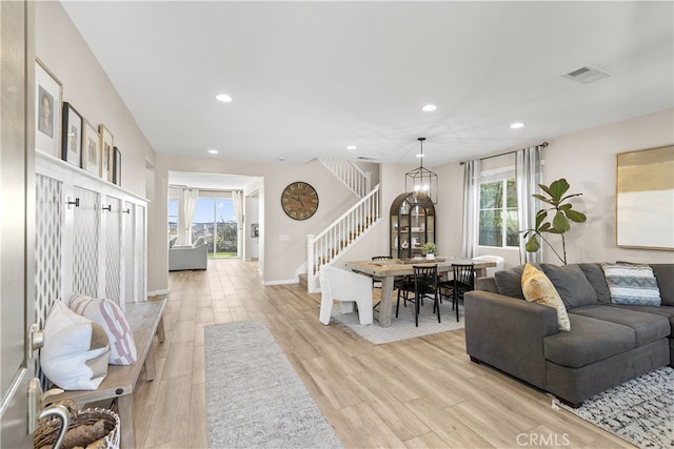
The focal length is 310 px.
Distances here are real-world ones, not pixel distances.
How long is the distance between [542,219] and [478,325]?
2.67m

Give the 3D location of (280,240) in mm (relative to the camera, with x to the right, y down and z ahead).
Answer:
(-1269, 356, 6988)

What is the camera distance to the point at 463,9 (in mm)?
1956

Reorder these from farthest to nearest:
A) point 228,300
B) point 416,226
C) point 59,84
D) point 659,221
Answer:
point 416,226 > point 228,300 > point 659,221 > point 59,84

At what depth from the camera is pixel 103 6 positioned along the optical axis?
1911 millimetres

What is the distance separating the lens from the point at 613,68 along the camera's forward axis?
2.72 metres

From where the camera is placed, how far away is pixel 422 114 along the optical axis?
3787 millimetres

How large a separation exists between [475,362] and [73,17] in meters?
4.15

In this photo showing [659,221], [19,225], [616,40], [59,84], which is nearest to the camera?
[19,225]

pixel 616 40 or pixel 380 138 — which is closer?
pixel 616 40

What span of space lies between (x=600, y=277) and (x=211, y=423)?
4.09 meters

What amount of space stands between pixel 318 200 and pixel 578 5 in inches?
227

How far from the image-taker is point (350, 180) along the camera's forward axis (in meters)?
7.61

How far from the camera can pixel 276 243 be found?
22.8ft

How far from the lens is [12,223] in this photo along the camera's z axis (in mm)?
544

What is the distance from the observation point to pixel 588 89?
3.14 metres

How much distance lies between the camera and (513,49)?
7.88 ft

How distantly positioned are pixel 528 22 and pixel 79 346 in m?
3.25

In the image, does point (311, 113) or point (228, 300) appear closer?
point (311, 113)

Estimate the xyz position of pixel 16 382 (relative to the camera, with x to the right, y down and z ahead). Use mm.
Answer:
(-583, 287, 564)

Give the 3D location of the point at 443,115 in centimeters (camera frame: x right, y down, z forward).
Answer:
(132, -135, 382)

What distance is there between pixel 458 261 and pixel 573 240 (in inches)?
66.7

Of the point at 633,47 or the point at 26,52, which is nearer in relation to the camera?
the point at 26,52
